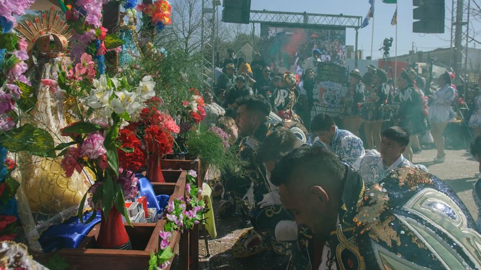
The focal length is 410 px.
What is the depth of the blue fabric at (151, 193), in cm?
251.2
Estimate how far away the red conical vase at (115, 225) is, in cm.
179.6
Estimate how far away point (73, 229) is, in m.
1.806
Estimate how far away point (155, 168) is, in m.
2.854
